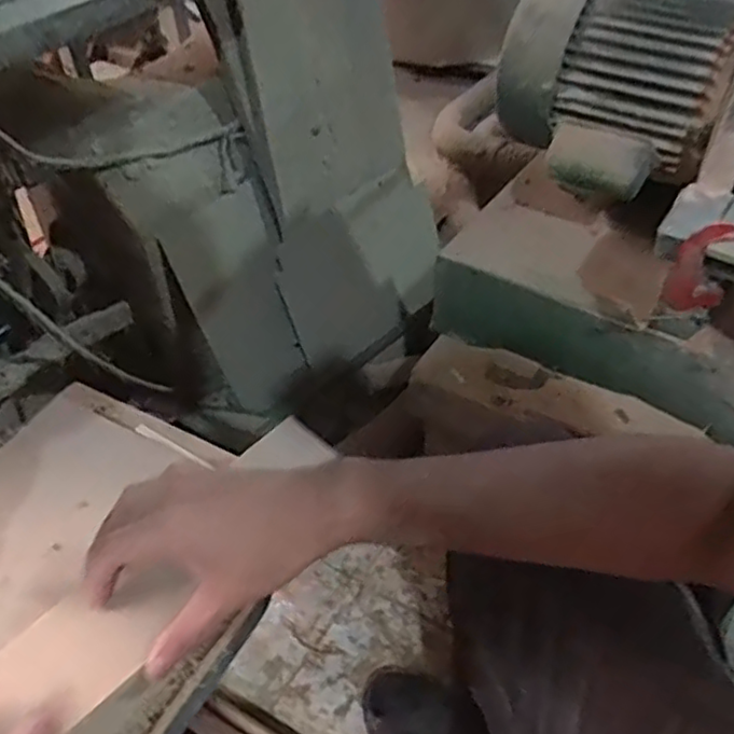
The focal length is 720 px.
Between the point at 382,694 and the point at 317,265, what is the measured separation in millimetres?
681

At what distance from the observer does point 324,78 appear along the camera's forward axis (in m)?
1.160

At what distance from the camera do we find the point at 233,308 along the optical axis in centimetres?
117.1

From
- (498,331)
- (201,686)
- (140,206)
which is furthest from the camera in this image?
(140,206)

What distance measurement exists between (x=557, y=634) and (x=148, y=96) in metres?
0.898

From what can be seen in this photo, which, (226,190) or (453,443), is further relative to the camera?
(226,190)

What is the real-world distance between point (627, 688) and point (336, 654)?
597mm

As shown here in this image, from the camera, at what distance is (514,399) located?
81.8cm

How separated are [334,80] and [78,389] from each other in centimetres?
77.2

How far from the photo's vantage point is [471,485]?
0.389m

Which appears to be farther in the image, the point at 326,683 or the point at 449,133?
the point at 449,133

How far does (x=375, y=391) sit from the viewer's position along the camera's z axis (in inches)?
47.85

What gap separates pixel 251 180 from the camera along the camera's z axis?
1.148 metres

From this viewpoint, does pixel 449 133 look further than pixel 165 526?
Yes

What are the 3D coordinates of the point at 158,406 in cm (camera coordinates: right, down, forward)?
(-34.9, 6.8, 120.8)

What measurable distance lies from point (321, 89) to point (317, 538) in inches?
36.98

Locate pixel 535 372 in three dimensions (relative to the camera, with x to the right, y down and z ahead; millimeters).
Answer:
(194, 7, 834)

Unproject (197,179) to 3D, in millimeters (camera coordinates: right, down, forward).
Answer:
(-252, -277, 1101)

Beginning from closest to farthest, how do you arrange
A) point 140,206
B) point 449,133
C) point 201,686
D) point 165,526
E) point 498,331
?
point 165,526
point 201,686
point 498,331
point 140,206
point 449,133

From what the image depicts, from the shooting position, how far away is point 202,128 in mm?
1082

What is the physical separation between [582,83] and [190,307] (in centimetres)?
65.0

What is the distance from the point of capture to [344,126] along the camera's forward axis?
3.913 ft

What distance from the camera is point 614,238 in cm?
88.4
